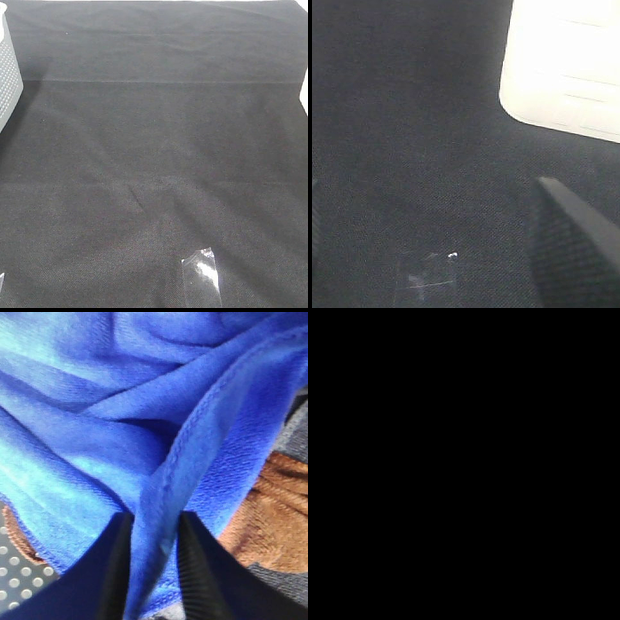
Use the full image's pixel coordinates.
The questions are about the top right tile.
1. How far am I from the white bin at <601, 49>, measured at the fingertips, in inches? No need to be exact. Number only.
10
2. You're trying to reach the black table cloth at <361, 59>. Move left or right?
left
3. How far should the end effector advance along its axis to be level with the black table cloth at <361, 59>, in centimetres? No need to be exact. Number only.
36
